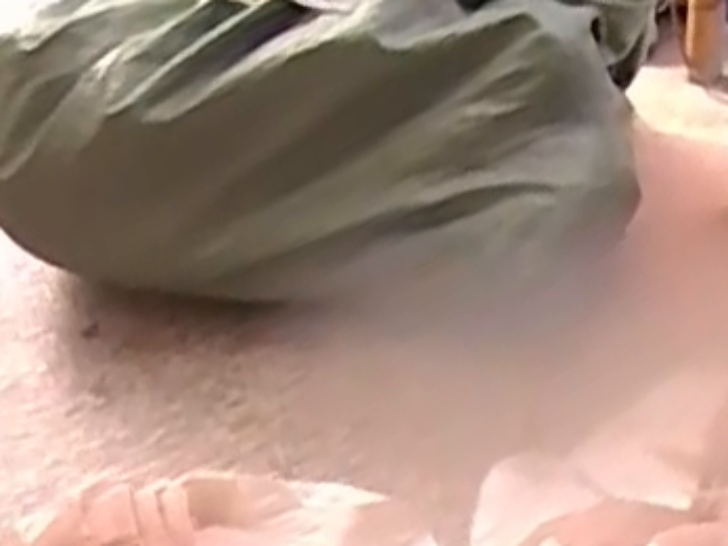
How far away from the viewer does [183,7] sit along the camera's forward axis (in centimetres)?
140.2

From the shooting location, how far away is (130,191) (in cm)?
135.6

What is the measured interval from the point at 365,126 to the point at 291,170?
0.280 ft

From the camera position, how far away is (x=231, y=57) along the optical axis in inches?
52.57

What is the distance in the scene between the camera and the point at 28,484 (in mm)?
1260

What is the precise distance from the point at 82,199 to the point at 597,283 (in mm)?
529

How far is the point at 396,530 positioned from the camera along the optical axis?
1068mm

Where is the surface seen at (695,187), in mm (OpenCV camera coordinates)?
(380, -99, 1547)

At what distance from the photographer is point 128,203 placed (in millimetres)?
1366

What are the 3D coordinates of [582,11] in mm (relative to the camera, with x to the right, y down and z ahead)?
(224, -269, 1391)

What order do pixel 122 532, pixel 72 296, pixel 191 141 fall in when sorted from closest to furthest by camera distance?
pixel 122 532
pixel 191 141
pixel 72 296

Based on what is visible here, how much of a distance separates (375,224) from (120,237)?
257mm

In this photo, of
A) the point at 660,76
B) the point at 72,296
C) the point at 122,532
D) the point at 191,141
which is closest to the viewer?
the point at 122,532

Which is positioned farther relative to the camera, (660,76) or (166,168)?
(660,76)

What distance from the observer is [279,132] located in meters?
1.32

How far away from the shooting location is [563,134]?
1.33m

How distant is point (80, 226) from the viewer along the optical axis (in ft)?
4.58

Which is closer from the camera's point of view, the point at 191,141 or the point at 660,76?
the point at 191,141

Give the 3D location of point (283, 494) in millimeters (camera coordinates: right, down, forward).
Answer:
(-63, 176, 1098)

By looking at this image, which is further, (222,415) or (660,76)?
(660,76)

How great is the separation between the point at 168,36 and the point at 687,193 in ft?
1.99

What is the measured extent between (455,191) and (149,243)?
30.6 cm

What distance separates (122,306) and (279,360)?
0.614 ft
